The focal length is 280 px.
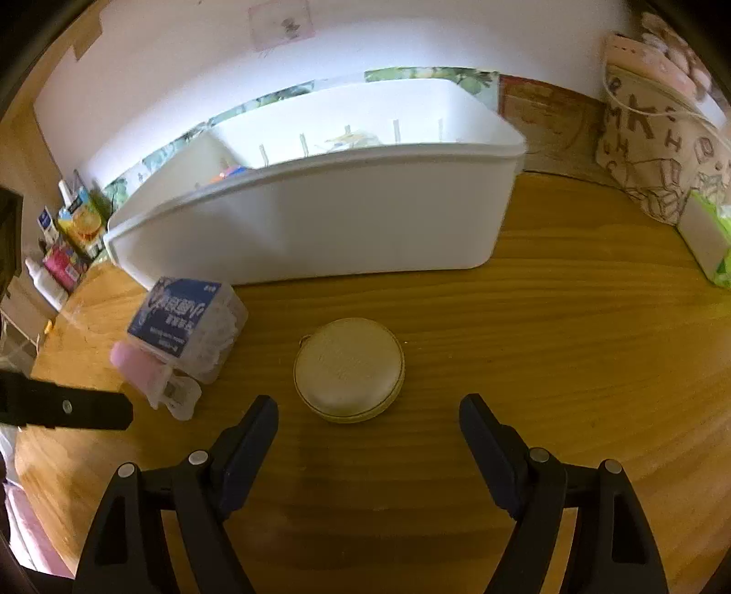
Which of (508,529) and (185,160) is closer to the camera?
(508,529)

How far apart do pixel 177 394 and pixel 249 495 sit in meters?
0.072

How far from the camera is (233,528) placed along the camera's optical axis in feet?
0.334

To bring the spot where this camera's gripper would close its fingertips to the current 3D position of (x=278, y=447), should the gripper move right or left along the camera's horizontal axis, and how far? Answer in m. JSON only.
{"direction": "left", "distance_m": 0.047}

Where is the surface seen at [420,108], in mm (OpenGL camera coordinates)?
(58, 248, -254)

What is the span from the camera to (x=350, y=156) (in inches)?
4.15

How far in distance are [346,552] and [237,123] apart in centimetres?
43.2

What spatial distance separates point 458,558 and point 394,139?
1.265 feet

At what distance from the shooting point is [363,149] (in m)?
0.104

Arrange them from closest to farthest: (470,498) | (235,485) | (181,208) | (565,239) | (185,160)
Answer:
(235,485) < (470,498) < (181,208) < (565,239) < (185,160)

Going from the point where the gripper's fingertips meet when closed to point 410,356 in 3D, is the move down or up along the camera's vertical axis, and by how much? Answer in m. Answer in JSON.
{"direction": "up", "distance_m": 0.019}

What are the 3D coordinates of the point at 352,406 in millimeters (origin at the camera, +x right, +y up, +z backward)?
(-7, -36, -118)

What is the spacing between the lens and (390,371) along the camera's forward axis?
125 mm

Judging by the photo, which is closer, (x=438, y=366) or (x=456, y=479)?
(x=456, y=479)

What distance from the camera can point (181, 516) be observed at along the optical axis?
46mm

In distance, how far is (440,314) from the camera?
15.6 cm

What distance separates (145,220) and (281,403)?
0.145m

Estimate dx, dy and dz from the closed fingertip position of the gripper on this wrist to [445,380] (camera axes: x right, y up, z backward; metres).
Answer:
(0.036, 0.008, -0.005)

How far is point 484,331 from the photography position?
0.145m

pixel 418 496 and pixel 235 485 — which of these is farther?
pixel 418 496

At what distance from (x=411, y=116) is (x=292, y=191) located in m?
0.245

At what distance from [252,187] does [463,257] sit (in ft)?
0.404

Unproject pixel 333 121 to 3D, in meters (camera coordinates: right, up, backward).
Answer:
(-0.044, 0.243, -0.276)

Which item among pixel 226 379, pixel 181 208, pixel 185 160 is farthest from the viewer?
pixel 185 160

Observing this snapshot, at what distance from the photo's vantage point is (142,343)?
0.139m

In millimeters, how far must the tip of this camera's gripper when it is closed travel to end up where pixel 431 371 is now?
33

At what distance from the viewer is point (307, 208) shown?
13.2cm
